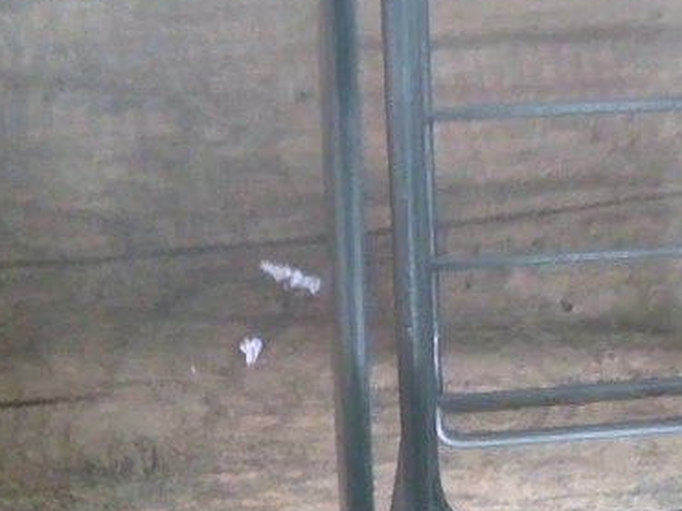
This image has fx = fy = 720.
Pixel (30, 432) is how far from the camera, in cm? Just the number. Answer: 16.5
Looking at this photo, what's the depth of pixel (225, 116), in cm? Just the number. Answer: 18.0
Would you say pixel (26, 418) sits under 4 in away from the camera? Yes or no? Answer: No
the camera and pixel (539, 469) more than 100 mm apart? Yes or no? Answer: Yes
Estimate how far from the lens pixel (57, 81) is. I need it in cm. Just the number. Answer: 18.2
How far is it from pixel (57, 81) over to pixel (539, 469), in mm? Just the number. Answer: 149
